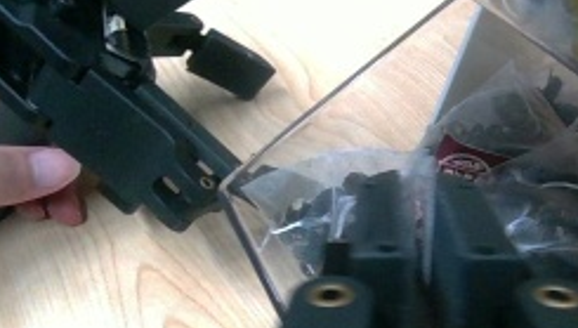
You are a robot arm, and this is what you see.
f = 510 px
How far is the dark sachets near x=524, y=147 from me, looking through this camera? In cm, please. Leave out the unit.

13.1

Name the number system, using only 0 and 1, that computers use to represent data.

Binary

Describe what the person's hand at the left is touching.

The hand is touching a black, mechanical-looking device.

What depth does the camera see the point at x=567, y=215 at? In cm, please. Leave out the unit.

11.2

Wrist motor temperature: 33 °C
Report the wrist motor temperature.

33 °C

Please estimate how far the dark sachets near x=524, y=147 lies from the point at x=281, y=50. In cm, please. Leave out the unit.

21.2

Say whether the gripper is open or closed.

The gripper is slightly open, with a narrow gap between its jaws.

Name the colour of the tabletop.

Light wood tan

